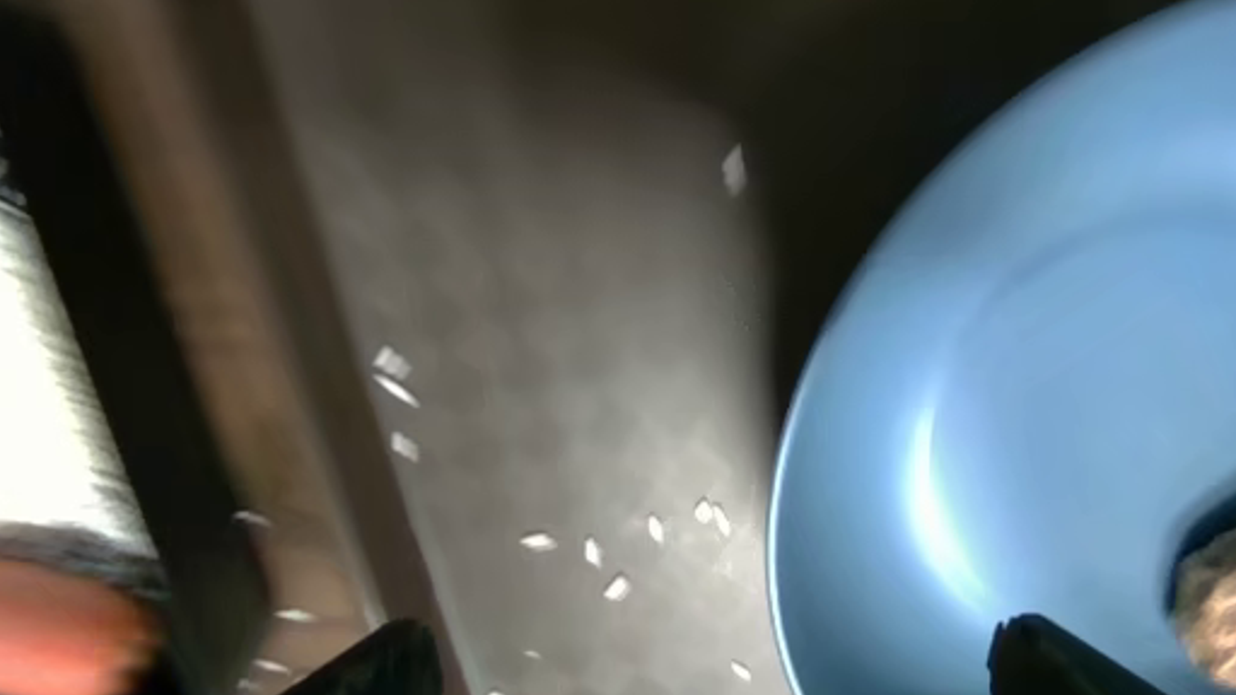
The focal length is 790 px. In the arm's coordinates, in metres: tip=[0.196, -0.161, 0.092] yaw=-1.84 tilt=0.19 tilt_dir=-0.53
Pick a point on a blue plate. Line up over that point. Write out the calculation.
Blue plate: at (1164, 302)
Spot straight below the gripper: (694, 413)
Error right in the image ~ 0.108 m
Error up in the image ~ 0.028 m
Image right, in the arm's axes = (cos(yaw), sin(yaw)) = (cos(-1.84), sin(-1.84)) = (-0.266, -0.964)
Image up, in the arm's axes = (-sin(yaw), cos(yaw)) = (0.964, -0.266)
Move = error right * image right + error up * image up = 0.108 * (-0.266, -0.964) + 0.028 * (0.964, -0.266) = (-0.002, -0.112) m
New position = tip + move = (0.196, -0.161) + (-0.002, -0.112) = (0.194, -0.273) m
Length of the move = sqrt((-0.002)**2 + (-0.112)**2) = 0.112 m
Lined up to begin with (within 0.02 m)? 0.112 >= 0.02, so no
